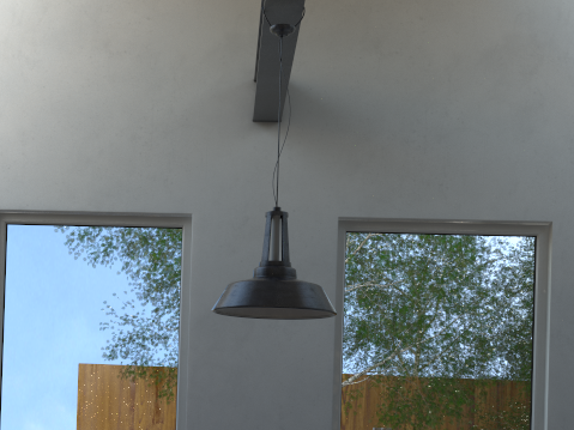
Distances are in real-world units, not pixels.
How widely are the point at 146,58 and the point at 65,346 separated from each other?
4.84 ft

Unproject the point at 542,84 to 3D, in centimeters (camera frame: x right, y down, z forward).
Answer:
(117, -58, 537)

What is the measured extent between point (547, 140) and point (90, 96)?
217cm

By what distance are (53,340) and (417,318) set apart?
5.82 feet

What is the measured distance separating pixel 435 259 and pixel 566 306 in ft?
2.04

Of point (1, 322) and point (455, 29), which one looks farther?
point (455, 29)

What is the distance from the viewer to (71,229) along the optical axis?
5.20 metres

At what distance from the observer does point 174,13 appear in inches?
210

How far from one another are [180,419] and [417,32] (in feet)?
7.12

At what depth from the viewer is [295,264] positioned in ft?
16.9

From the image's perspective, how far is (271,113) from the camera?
16.8 feet

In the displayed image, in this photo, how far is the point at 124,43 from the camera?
17.4 feet

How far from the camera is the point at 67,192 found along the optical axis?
515cm

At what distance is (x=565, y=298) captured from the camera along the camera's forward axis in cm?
518

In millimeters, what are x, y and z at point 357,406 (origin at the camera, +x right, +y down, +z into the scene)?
(341, 920, 5110)

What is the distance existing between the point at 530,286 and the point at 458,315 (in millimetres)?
358

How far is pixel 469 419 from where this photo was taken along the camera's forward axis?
16.8 feet

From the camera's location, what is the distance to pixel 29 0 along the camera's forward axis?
17.4ft

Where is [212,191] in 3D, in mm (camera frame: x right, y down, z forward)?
(-354, -116, 5190)
